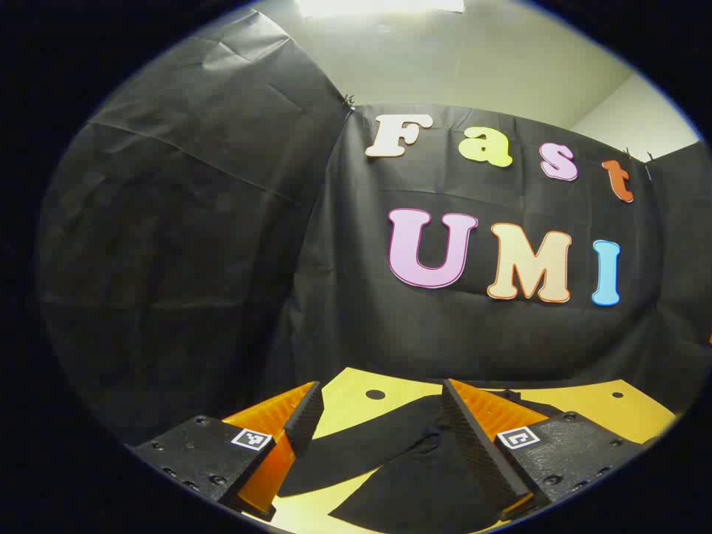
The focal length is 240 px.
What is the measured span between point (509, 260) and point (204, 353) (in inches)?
38.56

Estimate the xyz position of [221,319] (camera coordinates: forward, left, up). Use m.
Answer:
(0.547, 0.369, -0.156)

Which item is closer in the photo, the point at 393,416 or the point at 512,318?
the point at 393,416

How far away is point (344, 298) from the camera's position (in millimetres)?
900

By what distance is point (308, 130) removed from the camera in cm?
72.5

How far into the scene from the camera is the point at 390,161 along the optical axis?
0.880 meters

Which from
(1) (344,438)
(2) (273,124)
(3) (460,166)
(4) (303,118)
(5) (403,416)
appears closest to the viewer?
(1) (344,438)

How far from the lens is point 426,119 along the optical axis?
86.7cm

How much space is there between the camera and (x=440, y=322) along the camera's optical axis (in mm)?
720

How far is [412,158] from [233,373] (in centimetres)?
110.9

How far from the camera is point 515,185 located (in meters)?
0.720

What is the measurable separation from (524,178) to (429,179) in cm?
41.4

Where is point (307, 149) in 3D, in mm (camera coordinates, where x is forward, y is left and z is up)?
(766, 195, 495)

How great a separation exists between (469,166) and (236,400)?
4.274 ft

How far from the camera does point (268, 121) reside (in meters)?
0.537

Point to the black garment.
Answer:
[414, 482]

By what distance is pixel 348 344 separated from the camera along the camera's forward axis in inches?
34.40

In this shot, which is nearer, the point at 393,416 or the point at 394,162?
the point at 393,416
